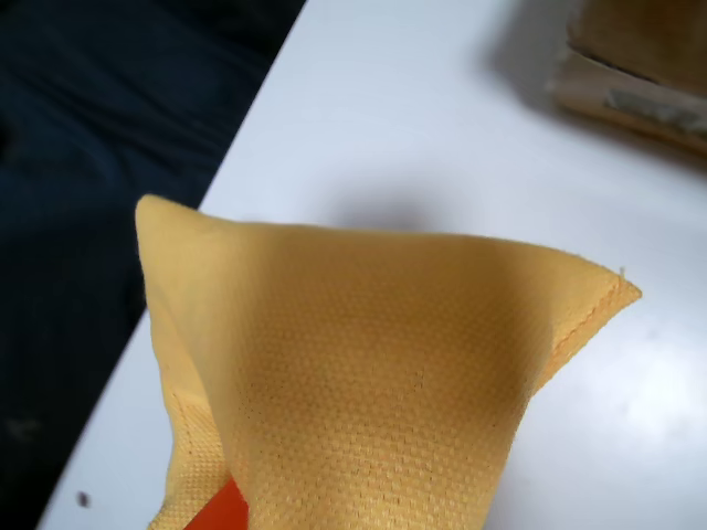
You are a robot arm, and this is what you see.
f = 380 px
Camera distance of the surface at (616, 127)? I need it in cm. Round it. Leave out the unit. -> 14
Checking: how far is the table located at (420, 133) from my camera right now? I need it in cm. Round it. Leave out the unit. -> 17
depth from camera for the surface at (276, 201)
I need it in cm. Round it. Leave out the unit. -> 19
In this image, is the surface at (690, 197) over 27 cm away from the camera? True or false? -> False.
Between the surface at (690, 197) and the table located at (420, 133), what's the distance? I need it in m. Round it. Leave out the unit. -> 0.10
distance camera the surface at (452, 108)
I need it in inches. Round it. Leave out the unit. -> 6
